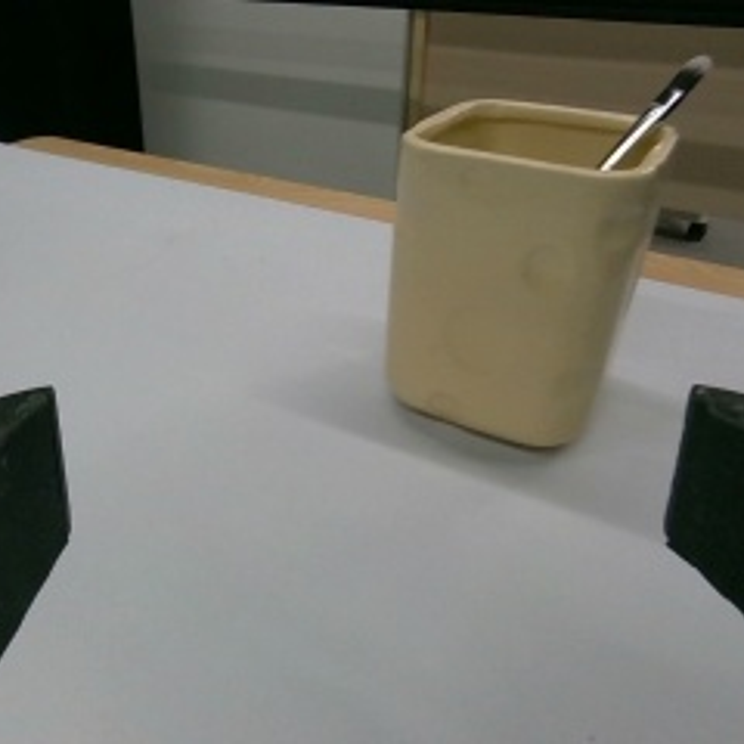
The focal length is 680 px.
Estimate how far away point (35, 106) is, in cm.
147.2
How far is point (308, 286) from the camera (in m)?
0.370
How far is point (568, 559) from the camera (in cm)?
20.8
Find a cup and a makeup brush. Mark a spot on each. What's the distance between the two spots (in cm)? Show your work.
Cup: pixel (522, 234), depth ~ 20.9 cm
Makeup brush: pixel (695, 69), depth ~ 22.9 cm
Gap in the image plane ~ 9.0 cm
Depth gap = 22.9 - 20.9 = 2.0 cm
Distance = sqrt(gap in the image plane**2 + depth gap**2) = sqrt(9.0**2 + 2.0**2) = 9.2 cm
